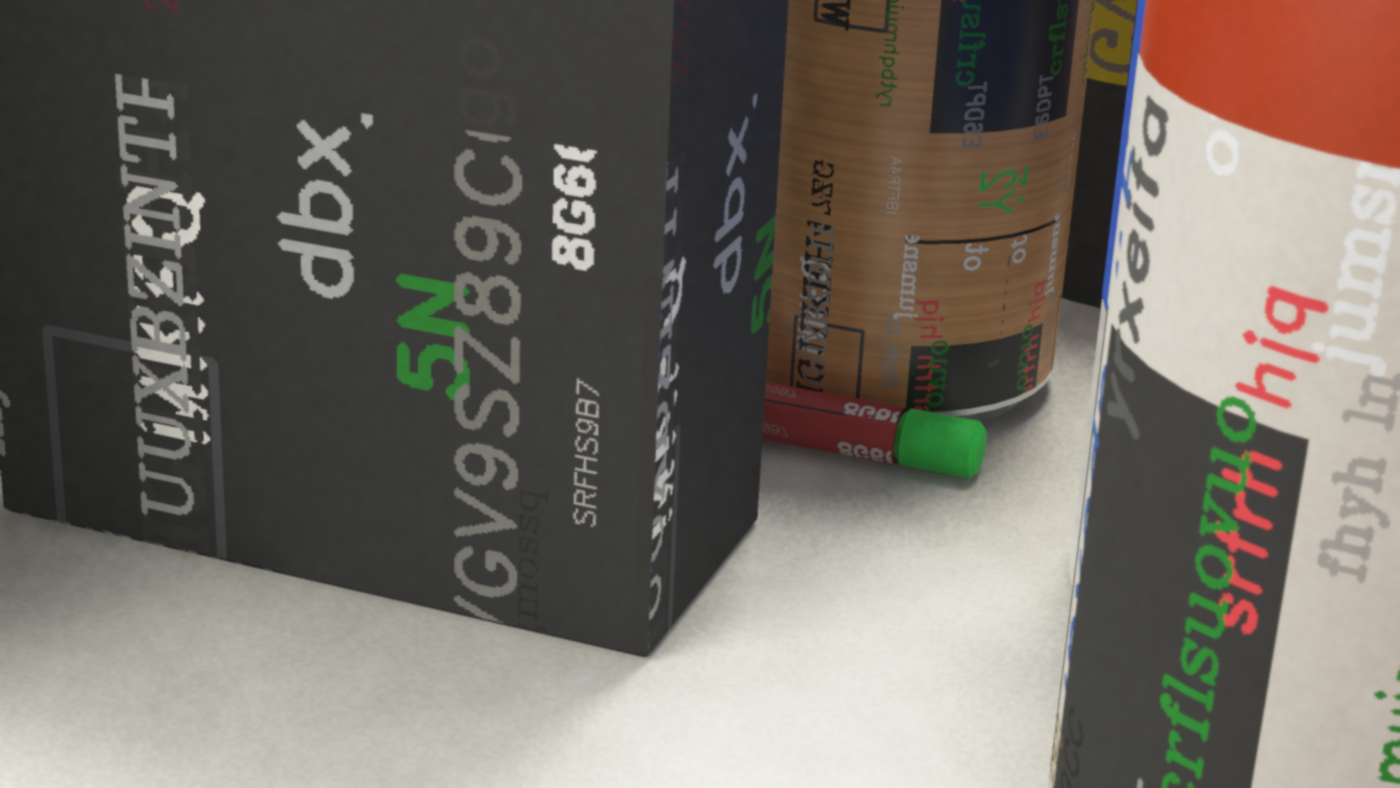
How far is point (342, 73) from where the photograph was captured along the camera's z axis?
0.271 meters

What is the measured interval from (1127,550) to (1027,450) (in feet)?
0.457

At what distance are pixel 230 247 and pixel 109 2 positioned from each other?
0.033 metres

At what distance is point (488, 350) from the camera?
0.278 m

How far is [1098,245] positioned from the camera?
15.71 inches

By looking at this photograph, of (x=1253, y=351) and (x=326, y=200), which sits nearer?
(x=1253, y=351)

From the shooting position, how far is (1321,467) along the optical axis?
0.190 meters

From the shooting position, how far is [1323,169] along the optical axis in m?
0.182

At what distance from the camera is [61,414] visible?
1.002 ft

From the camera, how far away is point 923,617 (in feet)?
0.984

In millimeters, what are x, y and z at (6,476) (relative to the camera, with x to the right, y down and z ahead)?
(-94, 11, 313)

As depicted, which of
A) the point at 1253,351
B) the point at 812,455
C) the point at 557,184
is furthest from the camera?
the point at 812,455

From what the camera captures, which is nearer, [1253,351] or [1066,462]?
[1253,351]

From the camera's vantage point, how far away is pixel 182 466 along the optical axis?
0.989 feet

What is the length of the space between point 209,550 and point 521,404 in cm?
5.4

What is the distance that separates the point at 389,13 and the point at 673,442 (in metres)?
0.061

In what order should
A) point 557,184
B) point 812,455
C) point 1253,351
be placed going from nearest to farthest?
point 1253,351, point 557,184, point 812,455

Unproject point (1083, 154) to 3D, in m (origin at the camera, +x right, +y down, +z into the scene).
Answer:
(0.065, -0.041, 0.395)

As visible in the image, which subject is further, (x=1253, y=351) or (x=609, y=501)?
(x=609, y=501)

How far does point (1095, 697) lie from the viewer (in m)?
0.218

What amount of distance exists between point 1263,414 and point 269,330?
139 mm

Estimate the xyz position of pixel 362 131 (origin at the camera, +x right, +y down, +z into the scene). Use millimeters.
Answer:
(-40, -31, 273)

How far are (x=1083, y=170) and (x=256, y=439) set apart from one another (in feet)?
0.539
